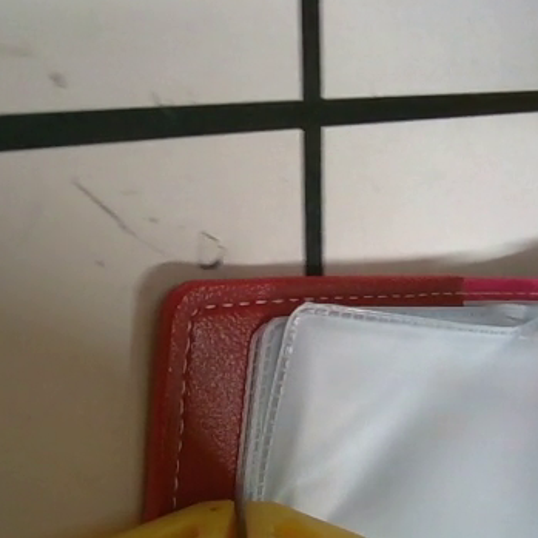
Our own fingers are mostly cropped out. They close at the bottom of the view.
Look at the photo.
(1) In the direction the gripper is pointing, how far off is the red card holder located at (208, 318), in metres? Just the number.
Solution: 0.006
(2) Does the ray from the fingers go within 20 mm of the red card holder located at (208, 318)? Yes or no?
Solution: no
